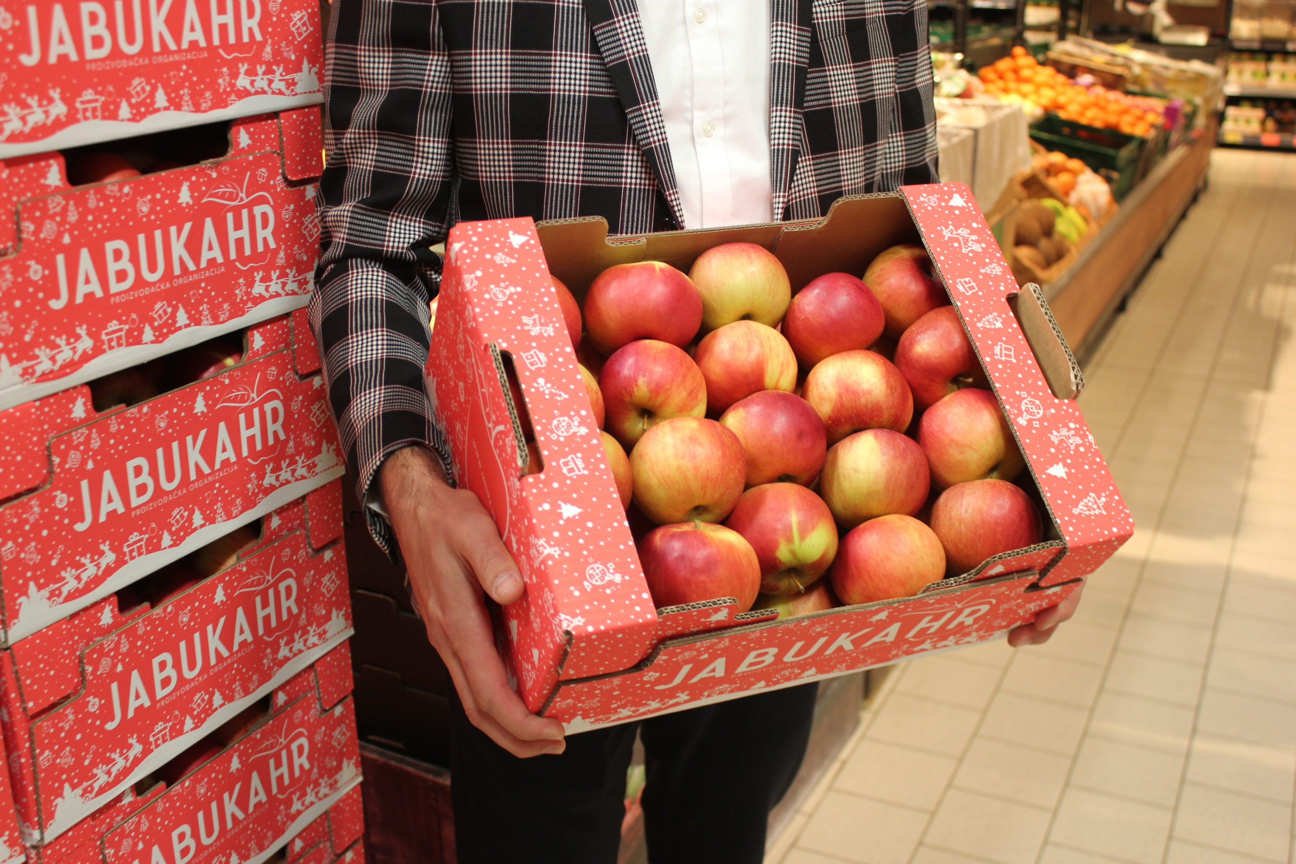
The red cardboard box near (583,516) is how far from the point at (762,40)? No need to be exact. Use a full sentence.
Going straight from the point at (762,40) to the red cardboard box near (583,516) covers 52 cm.
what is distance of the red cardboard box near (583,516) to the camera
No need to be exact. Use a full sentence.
From the lens, the red cardboard box near (583,516) is about 93 cm away.
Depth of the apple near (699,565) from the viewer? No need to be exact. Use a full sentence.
The apple near (699,565) appears at a camera distance of 98 cm.
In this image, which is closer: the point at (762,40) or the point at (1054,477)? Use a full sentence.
Between the point at (762,40) and the point at (1054,477), the lens is nearest to the point at (1054,477).
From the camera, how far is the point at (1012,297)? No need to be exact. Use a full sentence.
The point at (1012,297) has a depth from the camera of 113 cm.
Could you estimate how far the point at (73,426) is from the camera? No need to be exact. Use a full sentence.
The point at (73,426) sits 109 cm from the camera.
